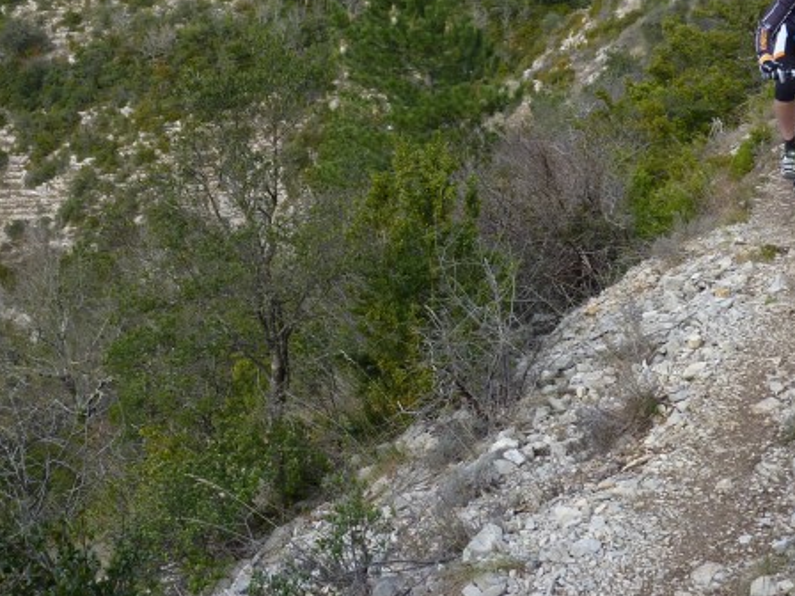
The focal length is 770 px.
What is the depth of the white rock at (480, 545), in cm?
349.4
